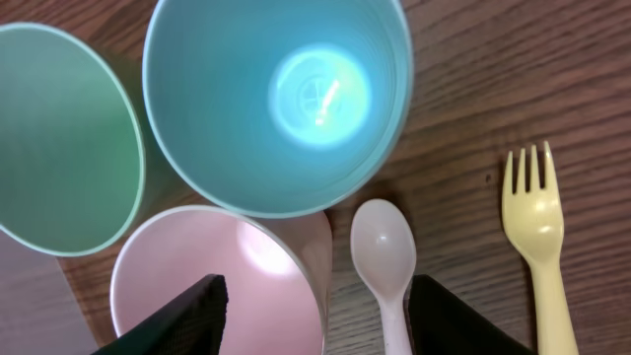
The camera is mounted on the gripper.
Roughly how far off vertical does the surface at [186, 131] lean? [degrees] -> Approximately 10 deg.
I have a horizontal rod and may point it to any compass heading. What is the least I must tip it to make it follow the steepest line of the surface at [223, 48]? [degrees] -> Approximately 82 deg.
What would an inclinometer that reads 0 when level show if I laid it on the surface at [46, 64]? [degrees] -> Approximately 80 deg.
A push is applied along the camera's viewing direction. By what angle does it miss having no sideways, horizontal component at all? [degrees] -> Approximately 15 deg.
